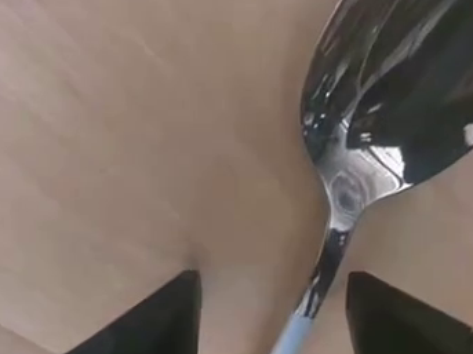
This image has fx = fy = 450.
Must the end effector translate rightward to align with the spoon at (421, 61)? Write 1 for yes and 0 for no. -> 1
